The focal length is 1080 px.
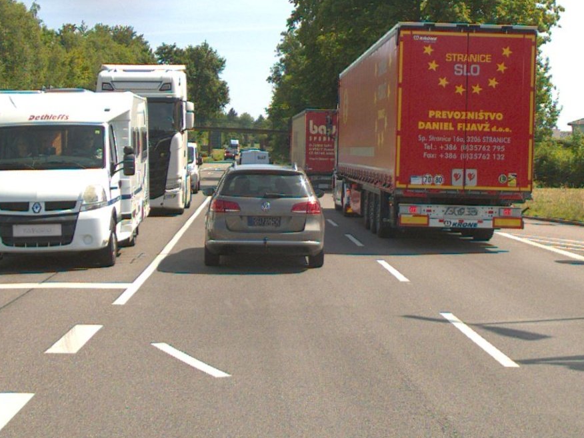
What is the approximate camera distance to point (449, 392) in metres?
7.40

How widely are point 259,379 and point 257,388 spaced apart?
1.04 feet

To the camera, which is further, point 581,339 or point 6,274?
point 6,274

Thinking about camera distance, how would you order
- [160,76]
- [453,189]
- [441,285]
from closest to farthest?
[441,285], [453,189], [160,76]

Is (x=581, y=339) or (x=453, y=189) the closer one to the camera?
(x=581, y=339)

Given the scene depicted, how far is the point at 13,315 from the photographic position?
36.4 feet

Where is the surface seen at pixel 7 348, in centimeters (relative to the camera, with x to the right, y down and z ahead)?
(-237, 102, 902)

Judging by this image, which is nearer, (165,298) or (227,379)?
(227,379)

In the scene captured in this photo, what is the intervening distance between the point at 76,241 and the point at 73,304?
10.1 feet

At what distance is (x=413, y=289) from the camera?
13701 millimetres

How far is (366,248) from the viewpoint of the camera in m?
20.4

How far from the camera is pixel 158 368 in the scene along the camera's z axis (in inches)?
327

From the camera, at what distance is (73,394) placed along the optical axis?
7.30 meters

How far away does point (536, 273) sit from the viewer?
53.0 ft

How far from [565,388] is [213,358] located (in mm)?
2753

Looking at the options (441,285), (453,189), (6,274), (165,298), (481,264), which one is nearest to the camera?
(165,298)

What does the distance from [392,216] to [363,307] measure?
10.1 meters

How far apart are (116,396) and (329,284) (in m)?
7.36

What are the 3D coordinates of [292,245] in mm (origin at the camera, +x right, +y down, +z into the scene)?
(1, 338, 14618)

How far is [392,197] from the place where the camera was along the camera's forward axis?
2177cm

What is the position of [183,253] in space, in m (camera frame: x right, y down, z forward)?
(-1.88, 0.55, 18.64)

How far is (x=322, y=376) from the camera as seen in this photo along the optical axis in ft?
26.3

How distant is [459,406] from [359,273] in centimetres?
861
